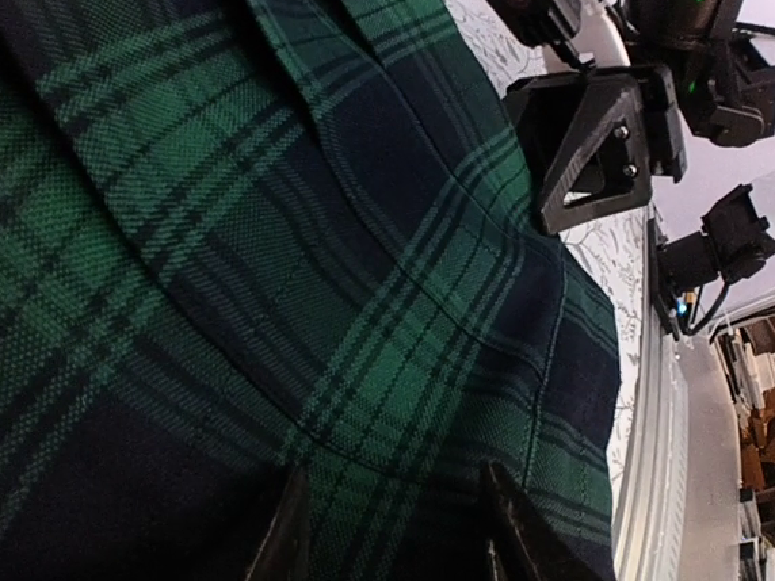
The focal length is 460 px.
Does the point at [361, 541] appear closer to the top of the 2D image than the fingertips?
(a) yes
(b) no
b
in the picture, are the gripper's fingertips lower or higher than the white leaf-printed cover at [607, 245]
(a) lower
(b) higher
a
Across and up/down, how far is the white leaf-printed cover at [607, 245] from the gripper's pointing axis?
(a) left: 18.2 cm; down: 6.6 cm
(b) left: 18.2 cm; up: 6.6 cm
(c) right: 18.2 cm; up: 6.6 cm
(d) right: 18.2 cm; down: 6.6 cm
d
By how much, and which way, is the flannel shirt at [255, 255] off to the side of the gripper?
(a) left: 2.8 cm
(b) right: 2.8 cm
a
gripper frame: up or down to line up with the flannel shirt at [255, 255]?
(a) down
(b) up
b
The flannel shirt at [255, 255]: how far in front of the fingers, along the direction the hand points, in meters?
0.020 m
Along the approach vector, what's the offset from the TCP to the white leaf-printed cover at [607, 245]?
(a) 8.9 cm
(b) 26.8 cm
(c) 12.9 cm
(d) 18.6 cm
b
